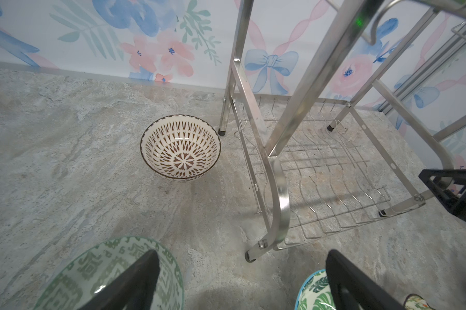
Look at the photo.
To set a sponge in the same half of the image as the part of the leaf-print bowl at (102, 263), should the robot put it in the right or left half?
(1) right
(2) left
(2)
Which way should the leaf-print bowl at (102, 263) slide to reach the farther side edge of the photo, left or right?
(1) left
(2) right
(2)
